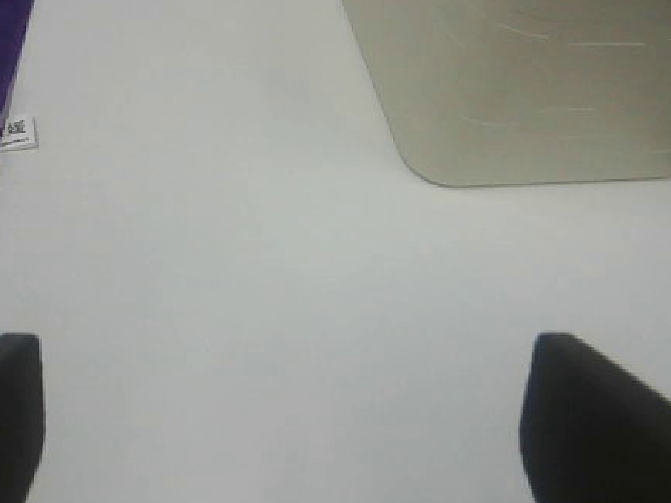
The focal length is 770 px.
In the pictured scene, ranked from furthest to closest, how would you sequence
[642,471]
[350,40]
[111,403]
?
[350,40], [111,403], [642,471]

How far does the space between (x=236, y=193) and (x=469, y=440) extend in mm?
195

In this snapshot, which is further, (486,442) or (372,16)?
(372,16)

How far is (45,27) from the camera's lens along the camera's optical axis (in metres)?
0.52

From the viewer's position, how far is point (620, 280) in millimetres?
505

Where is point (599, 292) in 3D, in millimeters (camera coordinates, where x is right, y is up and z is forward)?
(162, -24, 495)

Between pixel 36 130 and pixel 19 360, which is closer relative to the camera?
pixel 19 360

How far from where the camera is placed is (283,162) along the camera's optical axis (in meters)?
0.50

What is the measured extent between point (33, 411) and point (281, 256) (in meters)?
0.34

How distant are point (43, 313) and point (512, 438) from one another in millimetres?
254

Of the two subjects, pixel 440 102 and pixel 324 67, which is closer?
pixel 440 102

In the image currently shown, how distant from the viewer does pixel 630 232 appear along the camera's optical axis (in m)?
0.53

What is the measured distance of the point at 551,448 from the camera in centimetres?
11.6

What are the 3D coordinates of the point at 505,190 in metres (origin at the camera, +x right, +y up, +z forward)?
(0.114, 0.042, 0.528)

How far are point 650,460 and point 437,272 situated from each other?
386mm

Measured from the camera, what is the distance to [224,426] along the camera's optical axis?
1.278 feet

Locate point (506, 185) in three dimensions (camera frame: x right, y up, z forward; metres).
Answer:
(0.115, 0.045, 0.529)

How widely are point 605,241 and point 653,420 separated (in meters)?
0.45

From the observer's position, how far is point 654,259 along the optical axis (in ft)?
1.71

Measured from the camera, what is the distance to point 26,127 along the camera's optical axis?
0.47 m

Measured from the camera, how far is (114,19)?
0.54 meters

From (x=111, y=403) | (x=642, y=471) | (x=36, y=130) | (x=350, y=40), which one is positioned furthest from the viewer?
(x=350, y=40)

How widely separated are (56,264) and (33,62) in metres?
0.16
